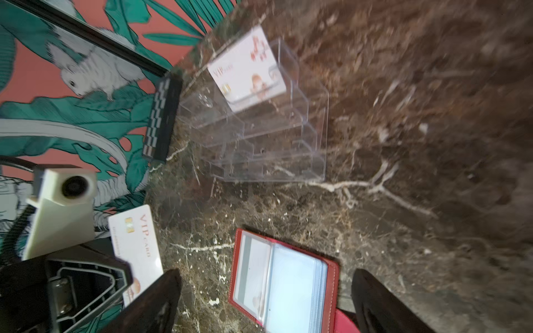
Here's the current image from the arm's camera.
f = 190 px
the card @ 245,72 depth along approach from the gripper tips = 15.5 cm
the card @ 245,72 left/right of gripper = Left
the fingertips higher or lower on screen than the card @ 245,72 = Lower
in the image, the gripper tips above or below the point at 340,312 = Above
